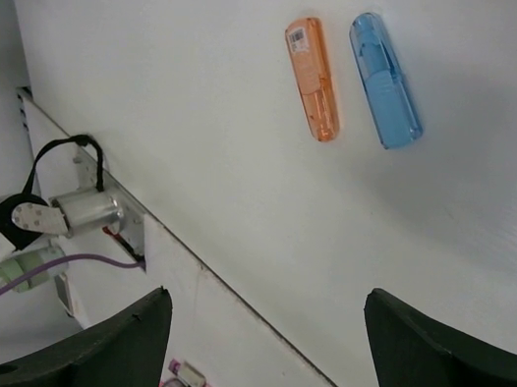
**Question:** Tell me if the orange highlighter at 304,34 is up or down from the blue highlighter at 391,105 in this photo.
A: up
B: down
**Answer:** A

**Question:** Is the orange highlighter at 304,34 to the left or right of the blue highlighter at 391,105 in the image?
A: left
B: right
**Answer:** A

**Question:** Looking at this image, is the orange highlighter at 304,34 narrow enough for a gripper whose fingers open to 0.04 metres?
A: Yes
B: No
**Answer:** A

